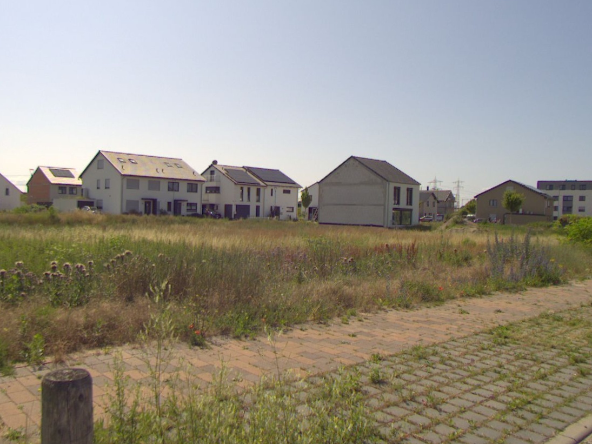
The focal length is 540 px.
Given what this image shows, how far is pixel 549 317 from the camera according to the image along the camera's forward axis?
8.19 m

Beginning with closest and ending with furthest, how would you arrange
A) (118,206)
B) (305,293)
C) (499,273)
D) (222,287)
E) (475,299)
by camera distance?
1. (222,287)
2. (305,293)
3. (475,299)
4. (499,273)
5. (118,206)

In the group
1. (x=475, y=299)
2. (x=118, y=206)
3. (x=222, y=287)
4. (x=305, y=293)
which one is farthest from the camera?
(x=118, y=206)

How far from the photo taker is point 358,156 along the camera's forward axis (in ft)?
253

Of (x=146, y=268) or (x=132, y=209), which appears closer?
(x=146, y=268)

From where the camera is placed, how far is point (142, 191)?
2896 inches

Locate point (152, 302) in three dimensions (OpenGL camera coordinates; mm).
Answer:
(-1915, -1022, -6975)

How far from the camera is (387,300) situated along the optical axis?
8674mm

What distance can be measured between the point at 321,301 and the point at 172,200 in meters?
72.2

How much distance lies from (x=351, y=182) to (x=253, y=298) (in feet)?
233

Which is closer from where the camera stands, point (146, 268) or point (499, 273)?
point (146, 268)

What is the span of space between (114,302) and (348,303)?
344cm

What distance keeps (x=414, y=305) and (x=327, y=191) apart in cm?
7201

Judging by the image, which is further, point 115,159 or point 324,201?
point 324,201

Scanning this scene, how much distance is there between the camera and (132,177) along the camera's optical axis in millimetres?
72447

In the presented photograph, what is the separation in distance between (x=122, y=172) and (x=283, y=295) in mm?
67967

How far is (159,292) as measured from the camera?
287 inches

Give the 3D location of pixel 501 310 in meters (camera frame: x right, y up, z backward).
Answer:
(3.05, -1.27, -8.51)

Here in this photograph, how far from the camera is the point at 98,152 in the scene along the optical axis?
75454 mm

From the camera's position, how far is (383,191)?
7353 centimetres

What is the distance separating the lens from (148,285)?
7.36 m

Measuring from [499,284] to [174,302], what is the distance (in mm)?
6644

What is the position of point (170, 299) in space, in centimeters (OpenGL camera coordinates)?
(-179, -106, -748)
